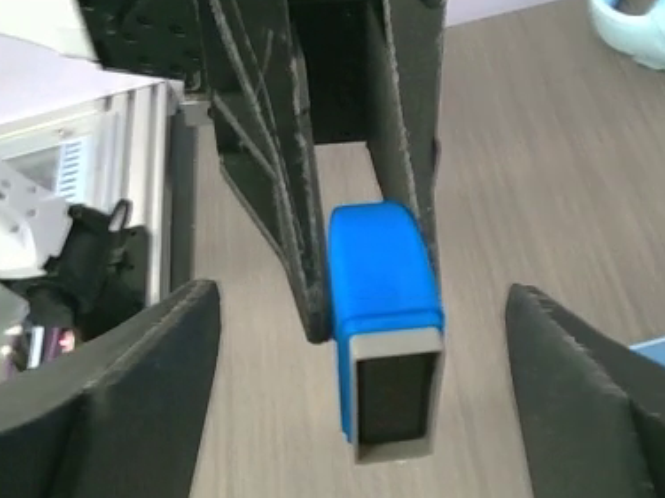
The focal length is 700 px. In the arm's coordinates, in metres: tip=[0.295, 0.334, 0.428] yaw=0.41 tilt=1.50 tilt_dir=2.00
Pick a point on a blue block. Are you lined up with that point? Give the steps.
Blue block: pixel (383, 284)
Going straight down, the gripper lands at: (360, 297)
Gap right in the picture ~ 0.007 m
Gap up in the picture ~ -0.002 m
Picture right, in the arm's axes = (cos(yaw), sin(yaw)) = (cos(0.41), sin(0.41)) = (0.917, 0.399)
Picture up, in the arm's axes = (-sin(yaw), cos(yaw)) = (-0.399, 0.917)
Move = gap right * picture right + gap up * picture up = 0.007 * (0.917, 0.399) + (-0.002) * (-0.399, 0.917) = (0.007, 0.001) m
New position = tip + move = (0.295, 0.334) + (0.007, 0.001) = (0.302, 0.335) m
Length of the move = sqrt(0.007**2 + 0.001**2) = 0.007 m
Lined up (within 0.02 m)? 0.007 < 0.02, so yes
